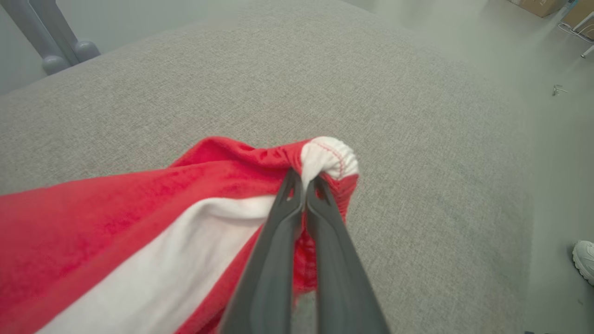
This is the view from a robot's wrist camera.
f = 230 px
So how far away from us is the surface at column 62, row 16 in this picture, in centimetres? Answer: 36.3cm, roughly.
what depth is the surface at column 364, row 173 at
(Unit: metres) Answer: I'd say 0.177m.
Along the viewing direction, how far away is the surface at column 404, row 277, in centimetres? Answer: Somewhere near 14.1cm.
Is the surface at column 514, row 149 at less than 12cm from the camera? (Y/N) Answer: N
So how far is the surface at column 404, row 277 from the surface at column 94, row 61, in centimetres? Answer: About 32.6cm, straight-line.
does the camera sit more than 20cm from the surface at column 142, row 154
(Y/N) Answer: N
